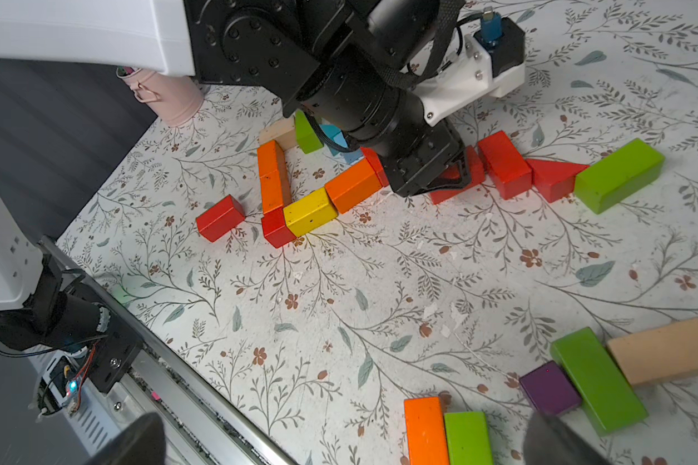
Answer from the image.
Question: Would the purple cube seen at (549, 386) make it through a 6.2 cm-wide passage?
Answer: yes

